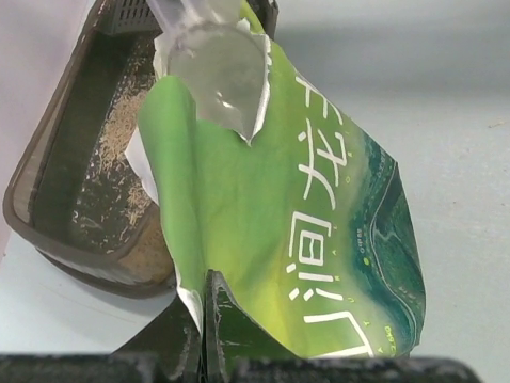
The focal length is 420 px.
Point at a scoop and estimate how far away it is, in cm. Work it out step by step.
Position in the image: (217, 58)
Opposite edges: (167, 64), (225, 23)
Span in the image = √((225 - 167)² + (64 - 23)²) = 71 px
True span ≈ 3.2 cm
Distance from the camera = focal length · true span / span in the image = 420 · 3.2 / 71 = 18.9 cm
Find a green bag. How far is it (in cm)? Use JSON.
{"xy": [299, 213], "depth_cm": 18.9}
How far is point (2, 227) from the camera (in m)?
0.635
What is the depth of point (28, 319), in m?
0.571
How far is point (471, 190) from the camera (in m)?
0.341
